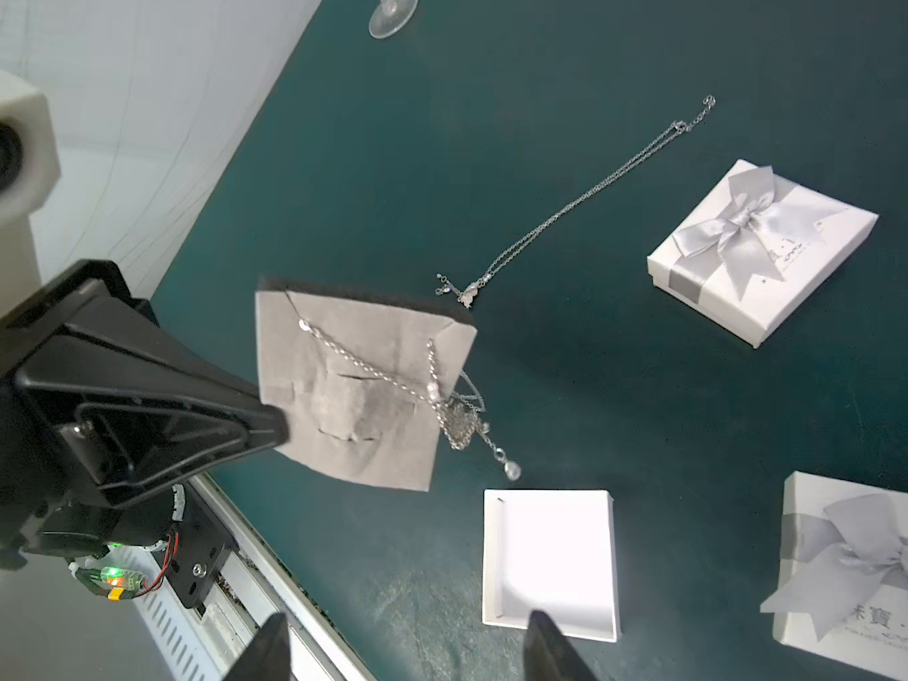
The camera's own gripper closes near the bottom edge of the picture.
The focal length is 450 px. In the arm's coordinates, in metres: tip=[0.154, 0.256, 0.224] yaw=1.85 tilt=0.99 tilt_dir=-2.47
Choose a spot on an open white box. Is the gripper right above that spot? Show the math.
Open white box: pixel (552, 554)
Spot straight below the gripper: (580, 617)
Gap right in the image ≈ -0.011 m
Gap up in the image ≈ 0.031 m
Image right, in the arm's axes = (cos(yaw), sin(yaw)) = (cos(1.85), sin(1.85)) = (-0.276, 0.961)
Image up, in the arm's axes = (-sin(yaw), cos(yaw)) = (-0.961, -0.276)
Move = gap right × image right + gap up × image up = -0.011 × (-0.276, 0.961) + 0.031 × (-0.961, -0.276) = (-0.027, -0.019) m
Target = tip + move = (0.154, 0.256) + (-0.027, -0.019) = (0.127, 0.237) m
Distance to move = √((-0.027)² + (-0.019)²) = 0.033 m
Lined up (within 0.02 m)? 0.033 ≥ 0.02, so no
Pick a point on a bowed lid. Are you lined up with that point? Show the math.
Bowed lid: pixel (757, 248)
Spot straight below the gripper: (580, 617)
Gap right in the image ≈ 0.124 m
Gap up in the image ≈ 0.174 m
Image right, in the arm's axes = (cos(yaw), sin(yaw)) = (cos(1.85), sin(1.85)) = (-0.276, 0.961)
Image up, in the arm's axes = (-sin(yaw), cos(yaw)) = (-0.961, -0.276)
Move = gap right × image right + gap up × image up = 0.124 × (-0.276, 0.961) + 0.174 × (-0.961, -0.276) = (-0.201, 0.071) m
Target = tip + move = (0.154, 0.256) + (-0.201, 0.071) = (-0.047, 0.327) m
Distance to move = √((-0.201)² + 0.071²) = 0.213 m
Lined up (within 0.02 m)? 0.213 ≥ 0.02, so no
